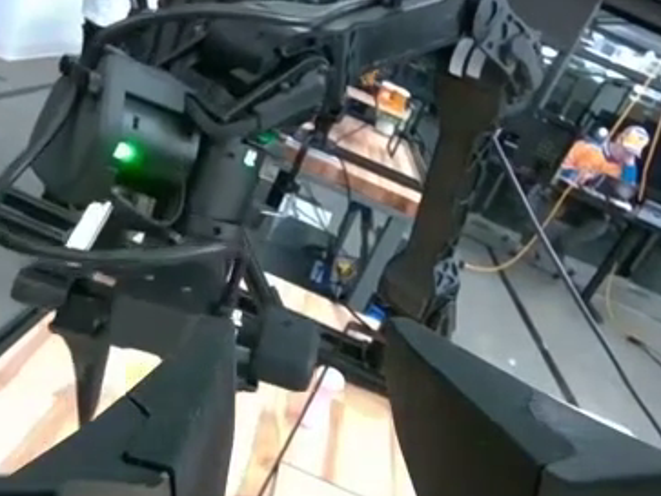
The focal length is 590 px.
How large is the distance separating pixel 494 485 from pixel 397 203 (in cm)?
161.2

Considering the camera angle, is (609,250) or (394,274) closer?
(394,274)

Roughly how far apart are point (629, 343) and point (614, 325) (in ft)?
0.70

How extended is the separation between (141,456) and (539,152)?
4434mm

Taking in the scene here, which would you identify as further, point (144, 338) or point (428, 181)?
point (428, 181)

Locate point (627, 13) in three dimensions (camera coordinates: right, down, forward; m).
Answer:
(2.106, -1.675, 4.463)

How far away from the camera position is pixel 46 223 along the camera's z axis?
2.251 ft

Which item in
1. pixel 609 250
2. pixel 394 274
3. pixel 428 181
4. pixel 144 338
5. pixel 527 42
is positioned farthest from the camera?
pixel 609 250

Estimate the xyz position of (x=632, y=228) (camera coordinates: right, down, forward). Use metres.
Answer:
(2.128, -0.136, 4.443)

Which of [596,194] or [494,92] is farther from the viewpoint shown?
[596,194]

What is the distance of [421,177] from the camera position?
76.46 inches

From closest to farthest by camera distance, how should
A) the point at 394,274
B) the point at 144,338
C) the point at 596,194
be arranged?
the point at 144,338 → the point at 394,274 → the point at 596,194

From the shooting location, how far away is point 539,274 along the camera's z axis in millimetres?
4779

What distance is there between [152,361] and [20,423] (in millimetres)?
152

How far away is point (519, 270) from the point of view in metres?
4.63

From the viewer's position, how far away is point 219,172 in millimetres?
324

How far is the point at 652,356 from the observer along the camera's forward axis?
405.2 centimetres

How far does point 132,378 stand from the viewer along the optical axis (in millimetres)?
531

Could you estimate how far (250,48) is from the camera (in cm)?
32.7

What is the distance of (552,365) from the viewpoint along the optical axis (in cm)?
324.0

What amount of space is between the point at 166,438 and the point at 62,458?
0.035 ft

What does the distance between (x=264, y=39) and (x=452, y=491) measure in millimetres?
290

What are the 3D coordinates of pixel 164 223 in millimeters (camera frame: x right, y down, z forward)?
(-93, -14, 325)
